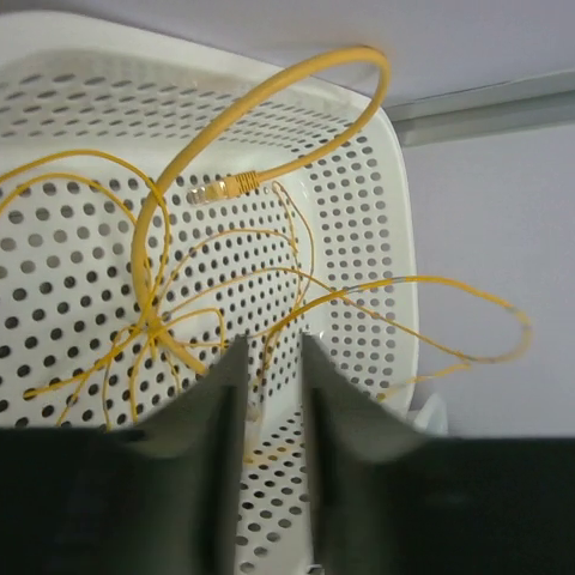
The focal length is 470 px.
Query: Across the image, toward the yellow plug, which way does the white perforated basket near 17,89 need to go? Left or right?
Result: Right
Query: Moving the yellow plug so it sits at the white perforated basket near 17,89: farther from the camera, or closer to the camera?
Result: Closer
